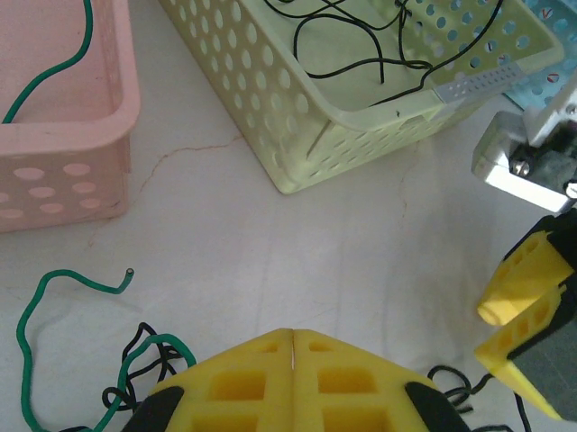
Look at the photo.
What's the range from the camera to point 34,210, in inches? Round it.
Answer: 6
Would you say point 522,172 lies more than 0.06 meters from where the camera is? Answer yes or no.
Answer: Yes.
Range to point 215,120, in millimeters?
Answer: 221
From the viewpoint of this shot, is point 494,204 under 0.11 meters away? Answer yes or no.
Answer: No.
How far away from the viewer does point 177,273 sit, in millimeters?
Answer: 175
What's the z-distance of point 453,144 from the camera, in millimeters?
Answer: 285
